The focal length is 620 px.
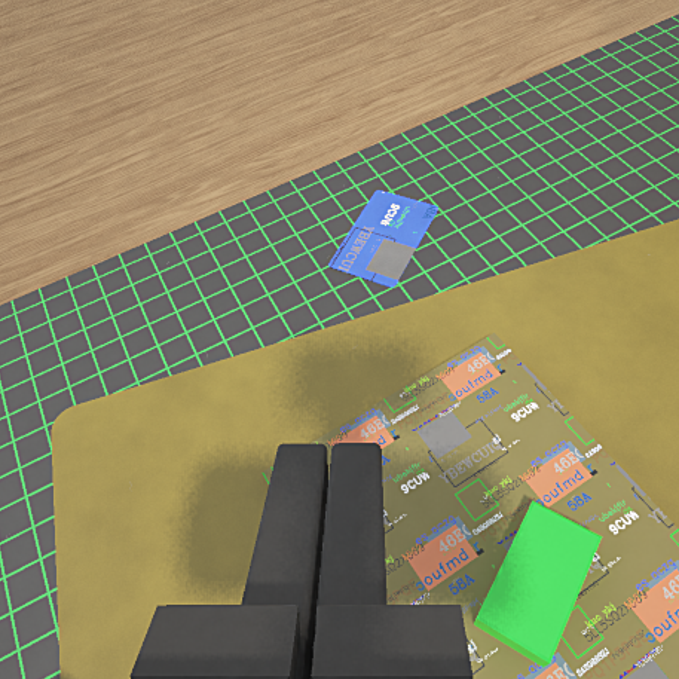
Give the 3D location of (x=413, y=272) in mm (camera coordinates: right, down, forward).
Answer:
(54, -48, 446)

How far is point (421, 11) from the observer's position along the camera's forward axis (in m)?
1.906

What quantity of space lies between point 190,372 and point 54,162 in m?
1.515

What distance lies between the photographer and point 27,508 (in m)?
0.378

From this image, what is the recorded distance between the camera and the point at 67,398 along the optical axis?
418mm

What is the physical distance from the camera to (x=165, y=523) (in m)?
0.362

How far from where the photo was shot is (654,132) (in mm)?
498

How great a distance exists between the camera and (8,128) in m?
1.792

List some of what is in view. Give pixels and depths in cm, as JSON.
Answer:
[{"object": "block", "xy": [538, 584], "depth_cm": 28.9}, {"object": "book", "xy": [474, 505], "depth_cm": 33.3}, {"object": "card", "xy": [384, 238], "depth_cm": 46.6}]

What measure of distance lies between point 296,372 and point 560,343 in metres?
0.175

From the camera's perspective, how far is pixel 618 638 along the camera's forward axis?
29.1 cm

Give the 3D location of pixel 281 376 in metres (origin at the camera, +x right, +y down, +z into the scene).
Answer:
(-0.038, 0.025, 0.409)

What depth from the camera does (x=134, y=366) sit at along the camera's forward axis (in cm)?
42.7

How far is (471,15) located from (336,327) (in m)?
1.782

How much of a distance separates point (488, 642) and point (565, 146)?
0.385m
